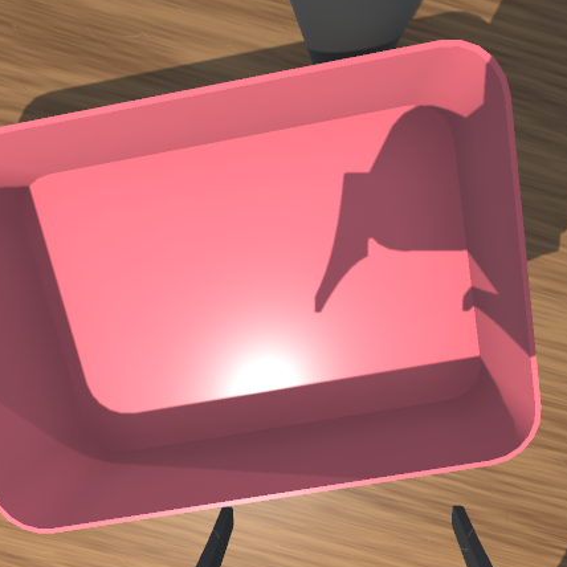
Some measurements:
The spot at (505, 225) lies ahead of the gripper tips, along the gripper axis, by 2.4 inches.
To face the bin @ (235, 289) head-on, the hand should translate 2.5 inches to the left and 2.3 inches up.
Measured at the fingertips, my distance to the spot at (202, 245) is 6.5 inches.
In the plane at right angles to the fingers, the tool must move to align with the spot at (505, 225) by 2.9 inches to the right and 3.8 inches up.
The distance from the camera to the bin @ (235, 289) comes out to 9.3 inches.
